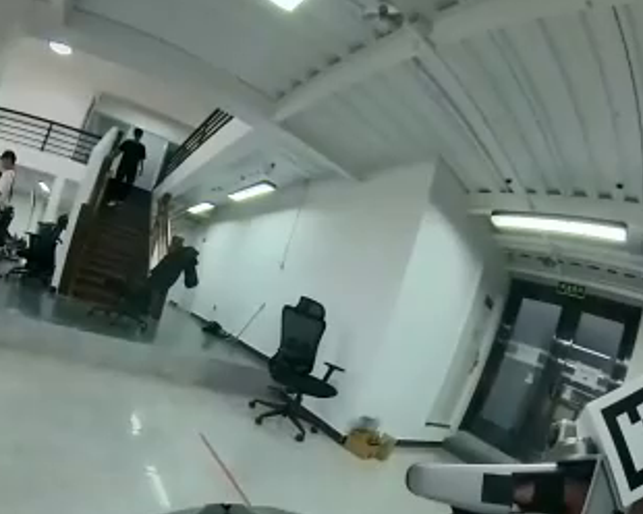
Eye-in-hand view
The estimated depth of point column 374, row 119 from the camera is 2.92 meters.
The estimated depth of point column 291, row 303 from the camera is 3.84 meters.
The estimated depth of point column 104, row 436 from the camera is 1.16 meters.
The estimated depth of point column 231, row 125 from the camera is 3.83 meters.
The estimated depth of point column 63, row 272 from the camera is 3.19 meters.
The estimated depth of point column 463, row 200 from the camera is 3.51 meters.
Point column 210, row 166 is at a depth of 4.39 meters.
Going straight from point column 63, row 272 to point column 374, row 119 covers 3.94 meters.
